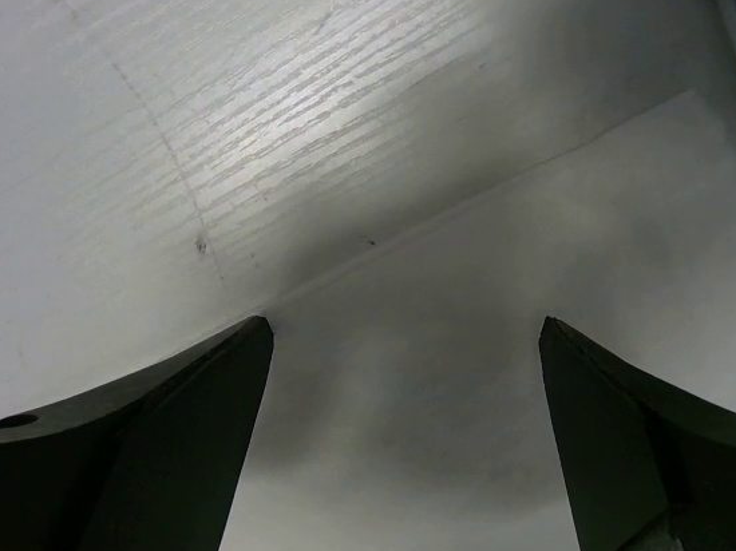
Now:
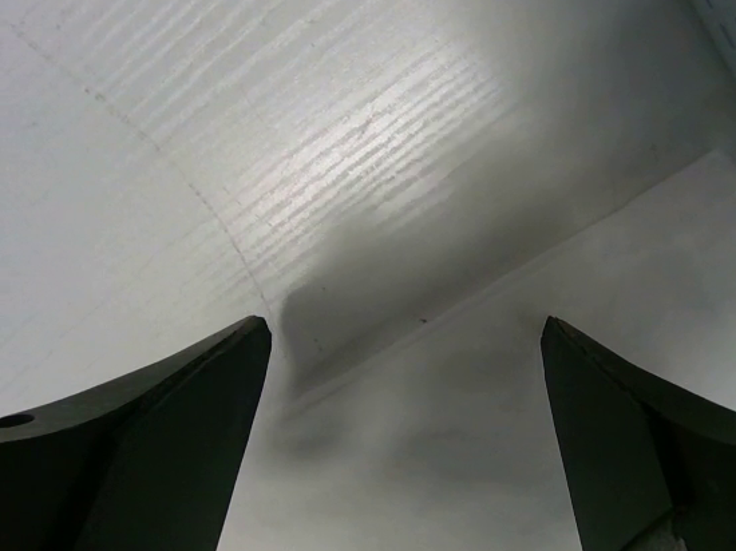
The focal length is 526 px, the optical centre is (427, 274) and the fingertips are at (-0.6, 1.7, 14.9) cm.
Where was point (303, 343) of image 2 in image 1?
[237, 257]
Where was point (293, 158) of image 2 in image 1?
[239, 48]
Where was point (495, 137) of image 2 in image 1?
[467, 49]
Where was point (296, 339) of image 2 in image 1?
[230, 253]
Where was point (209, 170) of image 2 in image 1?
[141, 51]
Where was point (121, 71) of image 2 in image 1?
out of view
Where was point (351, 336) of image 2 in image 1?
[291, 254]
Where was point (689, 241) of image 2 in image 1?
[655, 183]
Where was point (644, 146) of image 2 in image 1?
[620, 78]
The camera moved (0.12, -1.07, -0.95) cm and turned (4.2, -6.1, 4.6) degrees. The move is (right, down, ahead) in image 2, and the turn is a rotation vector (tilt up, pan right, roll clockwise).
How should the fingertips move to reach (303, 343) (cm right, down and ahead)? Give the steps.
In image 1: (237, 257)
Lens distortion: small
Without the rotation = (237, 257) rotated by (-4.2, 6.1, -4.6) degrees = (299, 308)
Disparity in y = 308 - 343 = -35 px
Pixels from centre = 308 - 274 = 34 px
Depth = (focal length × move down - pixels from centre × move ahead) / disparity = (526 × (-1.07) - 34 × (-0.95)) / (-35) = (-562.82 - (-32.3)) / (-35) = -530.52 / (-35) = 15.2 cm
Right of the camera = (x - centre x) × depth / focal length = (303 - 427) × 15.2 / 526 = -3.6 cm
Down from the camera = (y - centre y) × depth / focal length = (343 - 274) × 15.2 / 526 = 2.0 cm
From the fingertips = (right, down, depth) - fingertips = (-3.6, 2.0, 15.2) - (-0.6, 1.7, 14.9) = (-3.0, 0.3, 0.3) cm
Would closing now pinch that exact spot? maybe
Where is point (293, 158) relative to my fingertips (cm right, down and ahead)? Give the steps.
In image 1: (239, 48)
Lens distortion: small
Without the rotation = (239, 48) rotated by (-4.2, 6.1, -4.6) degrees = (289, 111)
Disparity in y = 111 - 158 = -47 px
Pixels from centre = 111 - 274 = -163 px
Depth = (focal length × move down - pixels from centre × move ahead) / disparity = (526 × (-1.07) - (-163) × (-0.95)) / (-47) = (-562.82 - 154.85) / (-47) = -717.67 / (-47) = 15.3 cm
Right of the camera = (x - centre x) × depth / focal length = (293 - 427) × 15.3 / 526 = -3.9 cm
Down from the camera = (y - centre y) × depth / focal length = (158 - 274) × 15.3 / 526 = -3.4 cm
From the fingertips = (right, down, depth) - fingertips = (-3.9, -3.4, 15.3) - (-0.6, 1.7, 14.9) = (-3.3, -5.1, 0.4) cm
Would closing now pinch that exact spot? no
